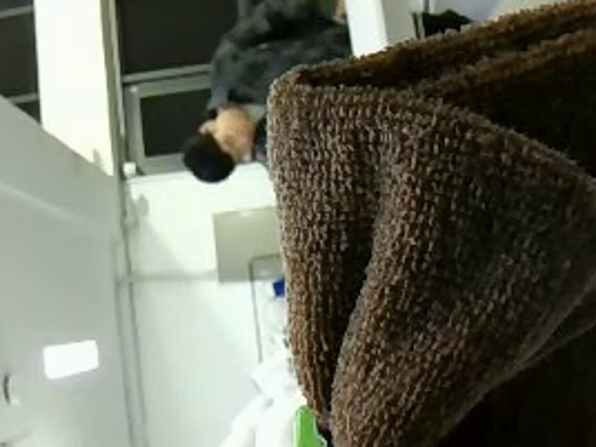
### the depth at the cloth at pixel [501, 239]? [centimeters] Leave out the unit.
10.5

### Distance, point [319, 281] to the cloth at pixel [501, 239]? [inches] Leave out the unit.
1.1

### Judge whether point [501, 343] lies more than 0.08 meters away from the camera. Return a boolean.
true

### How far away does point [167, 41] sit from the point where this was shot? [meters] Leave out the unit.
6.713

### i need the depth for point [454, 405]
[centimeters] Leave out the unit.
11.4

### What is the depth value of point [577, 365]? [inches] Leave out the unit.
5.3

